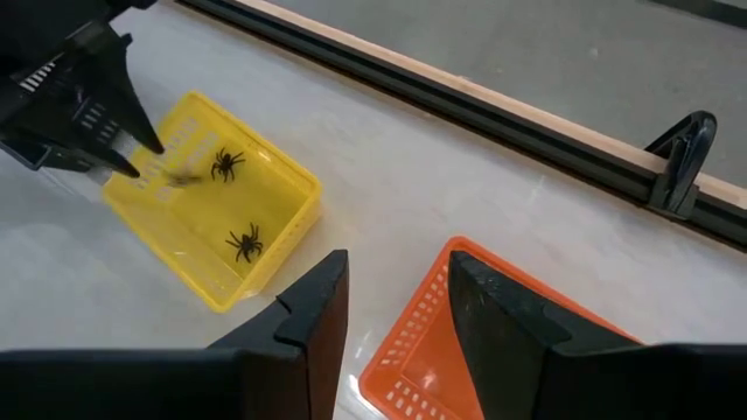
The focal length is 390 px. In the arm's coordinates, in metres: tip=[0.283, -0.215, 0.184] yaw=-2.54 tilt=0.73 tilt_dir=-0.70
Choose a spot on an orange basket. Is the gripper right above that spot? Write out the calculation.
Orange basket: pixel (416, 380)
Going straight down, the gripper lands at: (445, 318)
Error right in the picture ≈ -0.023 m
Error up in the picture ≈ -0.042 m
Picture right, in the arm's axes = (cos(yaw), sin(yaw)) = (cos(-2.54), sin(-2.54)) = (-0.824, -0.566)
Picture up, in the arm's axes = (-sin(yaw), cos(yaw)) = (0.566, -0.824)
Move = error right × picture right + error up × picture up = -0.023 × (-0.824, -0.566) + (-0.042) × (0.566, -0.824) = (-0.005, 0.048) m
New position = tip + move = (0.283, -0.215) + (-0.005, 0.048) = (0.278, -0.167) m
Distance to move = √((-0.005)² + 0.048²) = 0.048 m
Lined up (within 0.02 m)? 0.048 ≥ 0.02, so no
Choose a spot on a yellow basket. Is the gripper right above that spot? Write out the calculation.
Yellow basket: pixel (184, 219)
Going straight down, the gripper lands at: (445, 318)
Error right in the picture ≈ -0.222 m
Error up in the picture ≈ 0.085 m
Picture right, in the arm's axes = (cos(yaw), sin(yaw)) = (cos(-2.54), sin(-2.54)) = (-0.824, -0.566)
Picture up, in the arm's axes = (-sin(yaw), cos(yaw)) = (0.566, -0.824)
Move = error right × picture right + error up × picture up = -0.222 × (-0.824, -0.566) + 0.085 × (0.566, -0.824) = (0.231, 0.056) m
New position = tip + move = (0.283, -0.215) + (0.231, 0.056) = (0.514, -0.159) m
Distance to move = √(0.231² + 0.056²) = 0.238 m
Lined up (within 0.02 m)? 0.238 ≥ 0.02, so no
